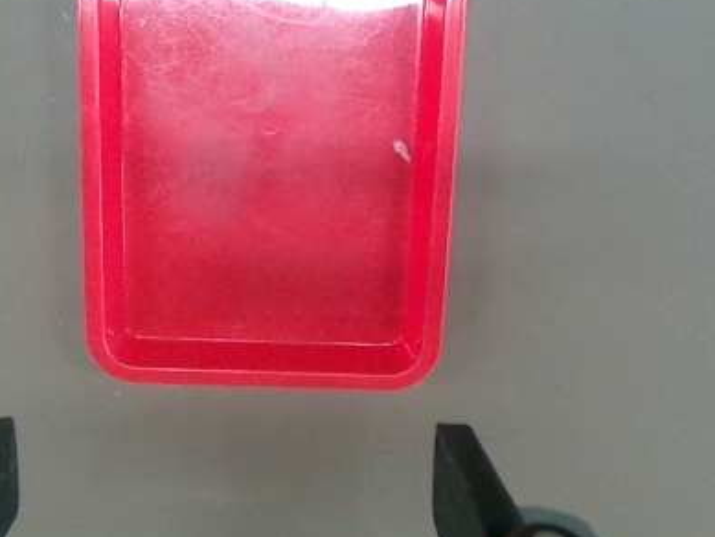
L/R offset from the jaws to the tray at (269, 67):
6mm right.
the tray at (269, 67) up/down offset (gripper frame):
101mm up.
forward gap from the fingertips along the gripper's axis to the tray at (269, 67):
369mm.
